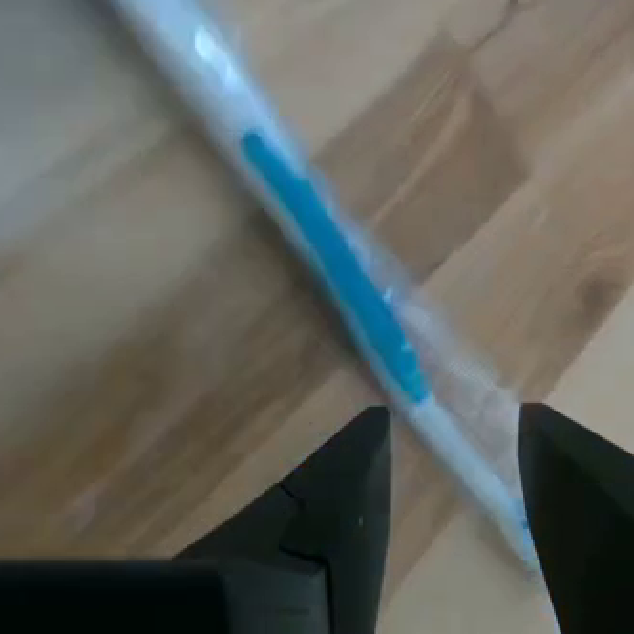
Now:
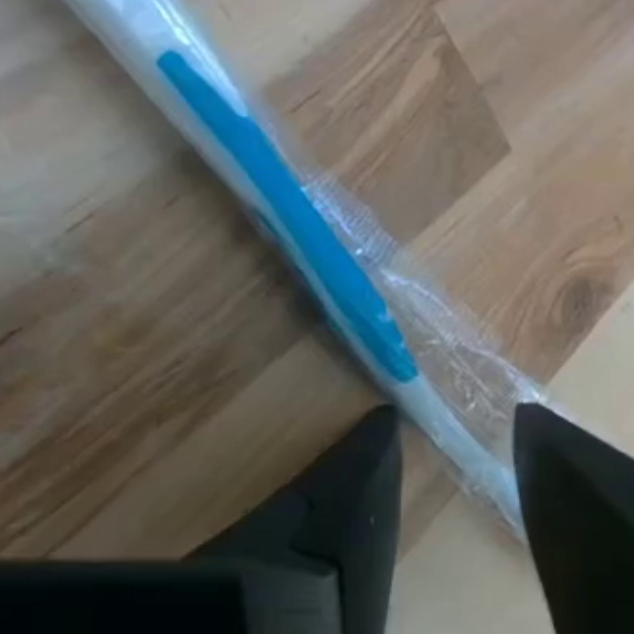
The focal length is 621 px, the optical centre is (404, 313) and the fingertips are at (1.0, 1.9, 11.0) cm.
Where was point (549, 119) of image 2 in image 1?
[563, 144]
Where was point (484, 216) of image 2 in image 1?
[512, 230]
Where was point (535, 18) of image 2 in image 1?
[548, 60]
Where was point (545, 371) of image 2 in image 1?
[564, 359]
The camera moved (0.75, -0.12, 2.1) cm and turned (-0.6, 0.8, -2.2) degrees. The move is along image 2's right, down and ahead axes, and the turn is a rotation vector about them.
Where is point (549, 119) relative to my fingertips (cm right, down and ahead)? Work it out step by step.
Match in image 1: (563, 144)
Lens distortion: small
Without the rotation = (563, 144) rotated by (0.6, -0.8, 2.2) degrees = (561, 144)
Parallax in y = 144 - 119 = 25 px
Pixels from centre = 144 - 313 = -169 px
Depth = (focal length * move down - pixels from centre * move ahead) / parallax = (621 * (-0.12) - (-169) * 2.1) / 25 = (-74.52 - (-354.9)) / 25 = 280.38 / 25 = 11.2 cm
Right of the camera = (x - centre x) * depth / focal length = (549 - 404) * 11.2 / 621 = 2.6 cm
Down from the camera = (y - centre y) * depth / focal length = (119 - 313) * 11.2 / 621 = -3.5 cm
Offset = (right, down, depth) - fingertips = (2.6, -3.5, 11.2) - (1.0, 1.9, 11.0) = (1.6, -5.4, 0.2) cm
Is that point where the fingertips would close? no
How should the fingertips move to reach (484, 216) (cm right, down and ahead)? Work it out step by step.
Match in image 1: (512, 230)
Lens distortion: small
Without the rotation = (512, 230) rotated by (0.6, -0.8, 2.2) degrees = (506, 228)
Parallax in x = 506 - 484 = 22 px
Pixels from centre = 506 - 404 = 102 px
Depth = (focal length * move right - pixels from centre * move ahead) / parallax = (621 * 0.75 - 102 * 2.1) / 22 = (465.75 - 214.2) / 22 = 251.55 / 22 = 11.4 cm
Right of the camera = (x - centre x) * depth / focal length = (484 - 404) * 11.4 / 621 = 1.5 cm
Down from the camera = (y - centre y) * depth / focal length = (216 - 313) * 11.4 / 621 = -1.8 cm
Offset = (right, down, depth) - fingertips = (1.5, -1.8, 11.4) - (1.0, 1.9, 11.0) = (0.5, -3.7, 0.4) cm
Is that point where the fingertips would close? no
